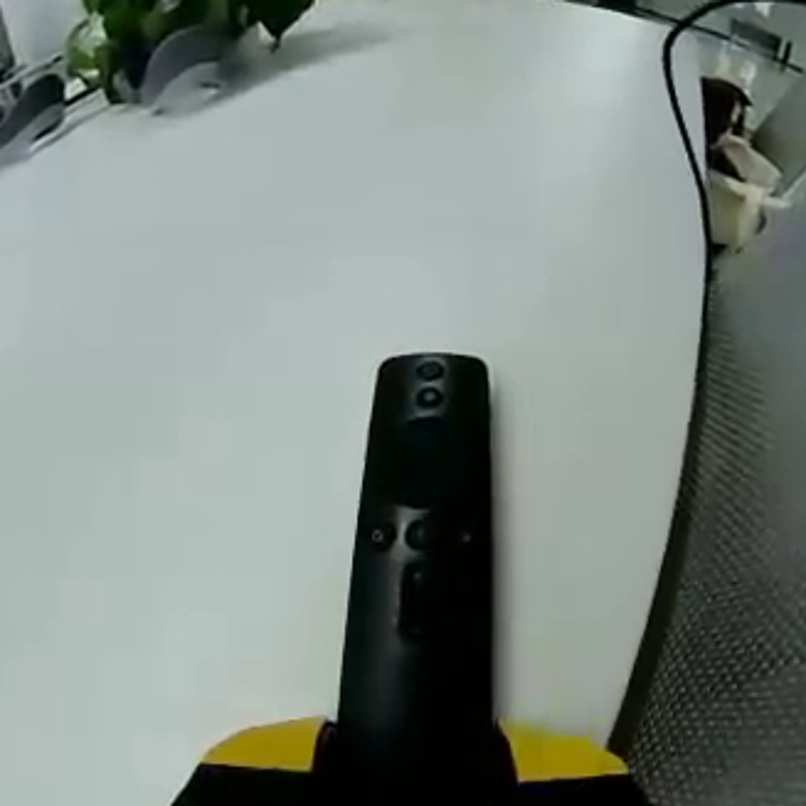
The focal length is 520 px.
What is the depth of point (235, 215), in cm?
25.3
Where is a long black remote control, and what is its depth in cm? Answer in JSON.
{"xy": [410, 743], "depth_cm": 10.3}
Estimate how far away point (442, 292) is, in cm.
20.9
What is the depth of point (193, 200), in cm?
26.7
